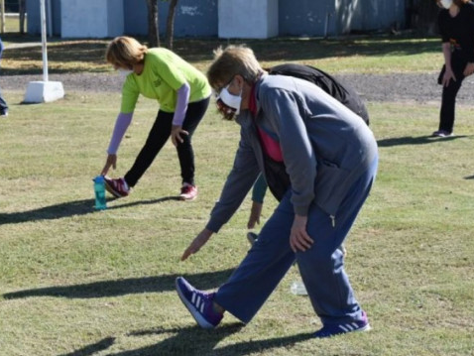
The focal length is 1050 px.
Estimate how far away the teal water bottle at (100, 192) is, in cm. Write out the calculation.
Endpoints: (98, 175), (100, 210)
Real size ≈ 29.7 cm
Size in pixels = √((100 − 98)² + (210 − 175)²) = 35 px
Distance from the camera = focal length × real size / size in pixels = 1050 × 29.7 / 35 = 891.0 cm
